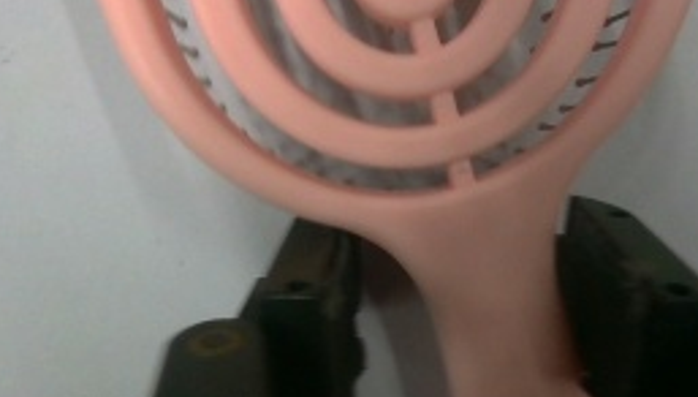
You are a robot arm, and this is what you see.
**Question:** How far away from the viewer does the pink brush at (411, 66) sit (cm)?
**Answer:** Estimated at 6.6 cm.

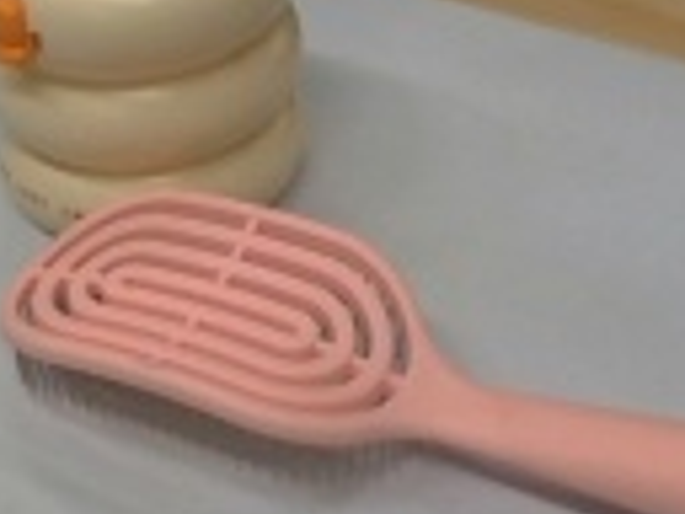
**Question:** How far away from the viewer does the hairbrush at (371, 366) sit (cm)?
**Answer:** Estimated at 29.8 cm.

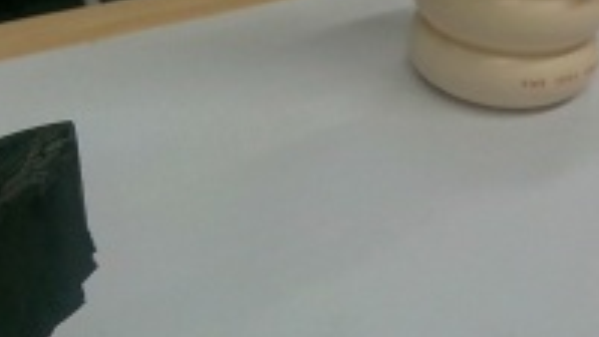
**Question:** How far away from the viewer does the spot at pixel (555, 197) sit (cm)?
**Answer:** Estimated at 27.6 cm.

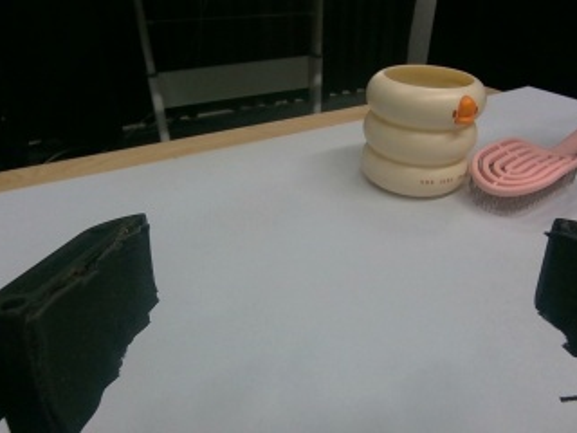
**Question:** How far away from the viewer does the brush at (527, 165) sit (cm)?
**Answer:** Estimated at 34.1 cm.

